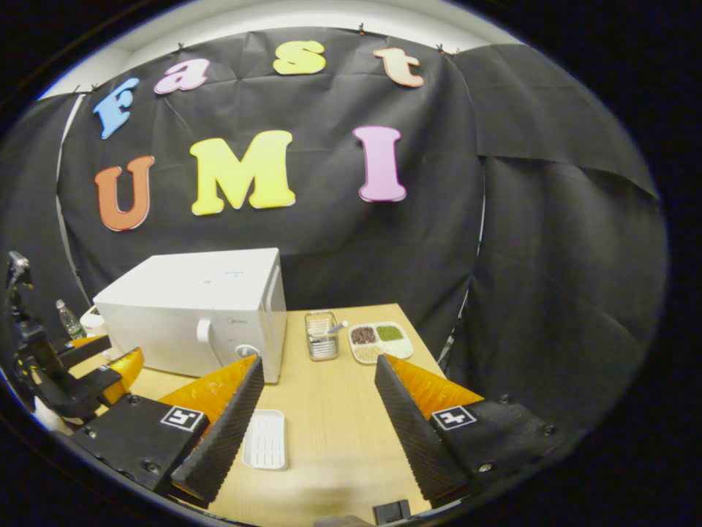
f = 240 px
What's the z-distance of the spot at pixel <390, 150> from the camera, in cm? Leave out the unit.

70.6

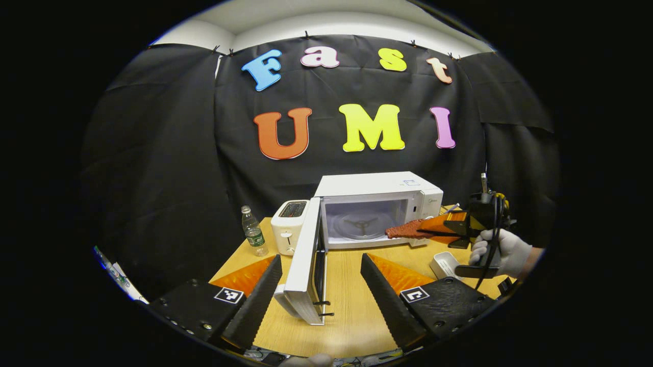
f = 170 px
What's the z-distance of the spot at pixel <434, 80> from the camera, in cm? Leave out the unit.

68.8

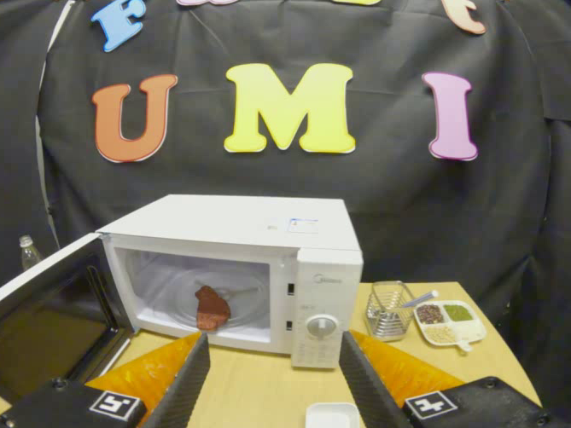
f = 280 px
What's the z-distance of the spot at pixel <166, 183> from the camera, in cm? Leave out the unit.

73.1

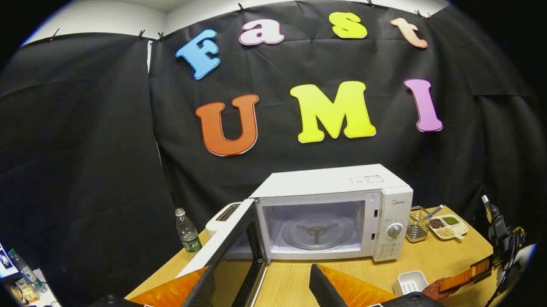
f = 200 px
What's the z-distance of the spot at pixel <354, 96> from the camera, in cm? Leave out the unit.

81.8

